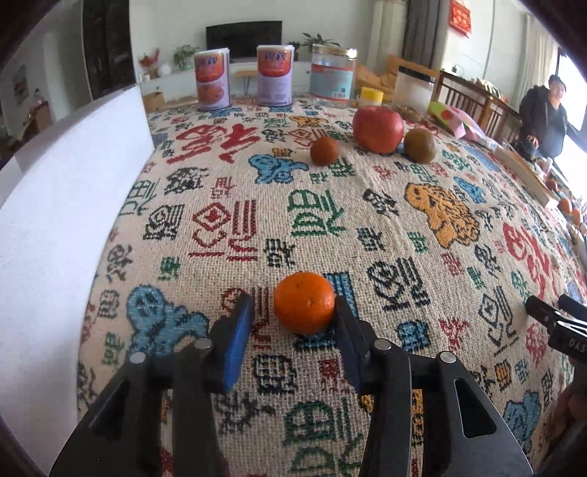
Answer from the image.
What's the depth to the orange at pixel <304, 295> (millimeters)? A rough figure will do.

Approximately 105 mm

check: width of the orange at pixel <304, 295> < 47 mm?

Yes

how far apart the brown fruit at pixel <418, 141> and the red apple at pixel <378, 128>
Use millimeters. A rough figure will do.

Approximately 62 mm

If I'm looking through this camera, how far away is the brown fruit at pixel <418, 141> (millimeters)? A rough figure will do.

Approximately 231 mm

